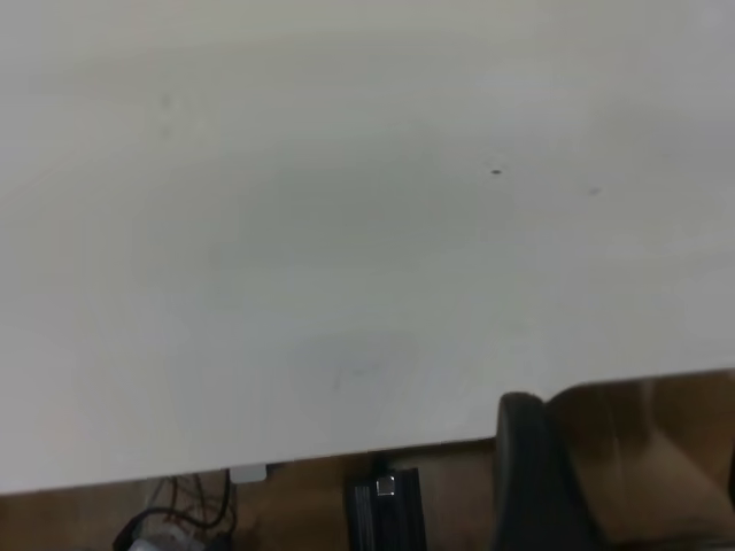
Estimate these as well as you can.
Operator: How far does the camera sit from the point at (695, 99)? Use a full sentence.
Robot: From the viewpoint of this photo, the point at (695, 99) is 17.8 inches away.
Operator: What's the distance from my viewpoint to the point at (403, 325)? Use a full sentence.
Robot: In this image, the depth of the point at (403, 325) is roughly 16.3 inches.
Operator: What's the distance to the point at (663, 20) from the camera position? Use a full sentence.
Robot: The point at (663, 20) lies at roughly 18.3 inches from the camera.
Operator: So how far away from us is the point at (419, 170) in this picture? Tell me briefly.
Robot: The depth of the point at (419, 170) is 17.2 inches.
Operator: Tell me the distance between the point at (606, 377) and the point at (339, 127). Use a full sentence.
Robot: The direct distance between the point at (606, 377) and the point at (339, 127) works out to 8.7 inches.
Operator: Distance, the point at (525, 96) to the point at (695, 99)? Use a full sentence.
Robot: The direct distance between the point at (525, 96) and the point at (695, 99) works out to 4.2 inches.
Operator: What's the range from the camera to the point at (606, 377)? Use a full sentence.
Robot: The camera sees the point at (606, 377) at a depth of 16.0 inches.
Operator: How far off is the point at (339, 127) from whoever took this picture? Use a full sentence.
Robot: The point at (339, 127) appears at a camera distance of 17.5 inches.
